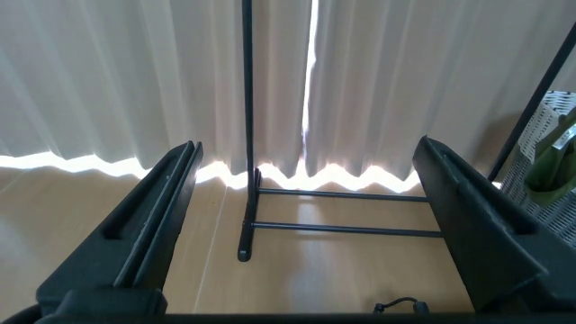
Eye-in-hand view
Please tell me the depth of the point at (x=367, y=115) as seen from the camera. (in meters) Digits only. 1.024
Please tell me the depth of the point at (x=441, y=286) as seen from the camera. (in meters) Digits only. 0.869
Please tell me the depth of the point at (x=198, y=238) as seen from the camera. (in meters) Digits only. 0.983
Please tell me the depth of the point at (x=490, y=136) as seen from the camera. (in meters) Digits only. 1.038
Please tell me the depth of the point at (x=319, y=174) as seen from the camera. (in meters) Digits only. 1.180
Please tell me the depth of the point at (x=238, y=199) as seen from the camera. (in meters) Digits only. 1.125
